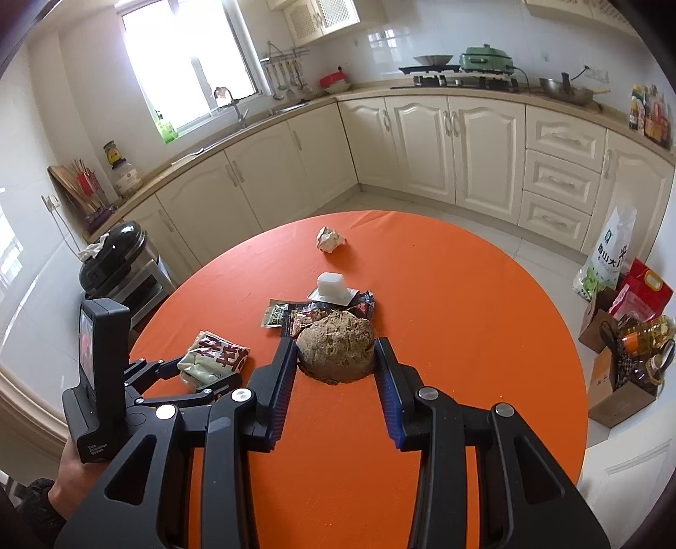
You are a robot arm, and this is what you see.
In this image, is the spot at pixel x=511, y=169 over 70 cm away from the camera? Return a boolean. True
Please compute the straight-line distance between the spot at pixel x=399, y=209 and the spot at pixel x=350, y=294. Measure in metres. 1.519 m
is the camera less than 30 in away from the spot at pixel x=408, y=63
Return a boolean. False
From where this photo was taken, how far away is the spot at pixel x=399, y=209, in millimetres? 1645 mm
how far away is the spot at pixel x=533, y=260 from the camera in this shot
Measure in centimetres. 105.7 cm
